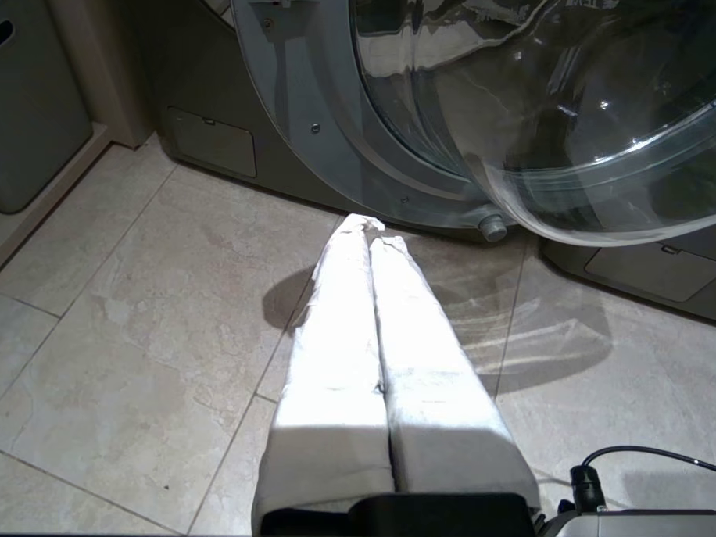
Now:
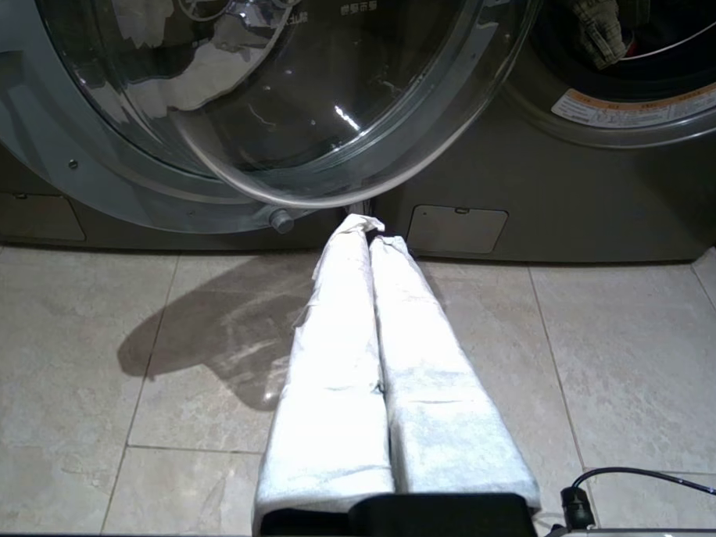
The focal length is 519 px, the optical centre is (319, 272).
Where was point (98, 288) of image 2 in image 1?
[257, 229]
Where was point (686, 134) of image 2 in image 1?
out of view
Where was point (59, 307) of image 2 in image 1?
[217, 238]
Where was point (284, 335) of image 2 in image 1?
hidden
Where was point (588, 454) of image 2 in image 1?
out of view
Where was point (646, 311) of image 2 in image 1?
out of view
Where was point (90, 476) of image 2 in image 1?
[217, 412]
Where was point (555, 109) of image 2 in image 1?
out of view
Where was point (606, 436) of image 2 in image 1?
out of view
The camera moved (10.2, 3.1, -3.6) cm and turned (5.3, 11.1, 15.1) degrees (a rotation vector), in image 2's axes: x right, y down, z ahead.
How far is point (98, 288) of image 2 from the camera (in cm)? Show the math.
Same point in image 1: (257, 229)
Lens distortion: small
Corrected for the turn = (257, 229) rotated by (-5.3, -11.1, -15.1) degrees = (149, 308)
Disparity in x = 149 − 98 = 51 px
Pixels from centre = 149 − 319 = -170 px
Depth = (focal length × move right − pixels from centre × move ahead) / disparity = (519 × 10.2 − (-170) × (-3.6)) / 51 = (5293.8 − 612) / 51 = 4681.8 / 51 = 91.8 cm
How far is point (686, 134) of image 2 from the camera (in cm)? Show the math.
Same point in image 1: out of view, so can't triangulate
Estimated depth ≈ 75.7 cm
